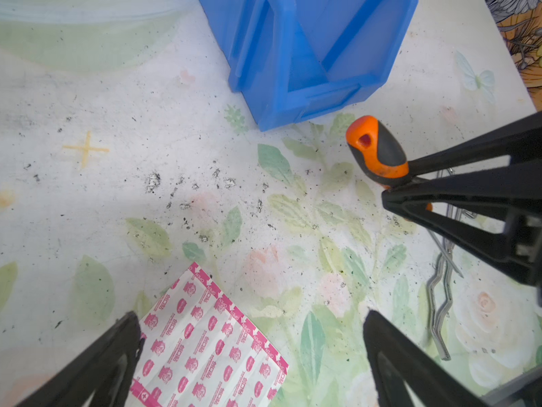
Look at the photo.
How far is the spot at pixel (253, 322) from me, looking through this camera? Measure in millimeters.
201 mm
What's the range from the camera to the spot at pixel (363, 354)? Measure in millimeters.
233 mm
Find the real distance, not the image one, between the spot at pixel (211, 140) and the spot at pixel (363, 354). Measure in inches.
9.7 in
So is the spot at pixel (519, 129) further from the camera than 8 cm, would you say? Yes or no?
yes
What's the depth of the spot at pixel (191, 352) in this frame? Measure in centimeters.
17.7 cm
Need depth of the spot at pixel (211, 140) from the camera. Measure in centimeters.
22.5 cm
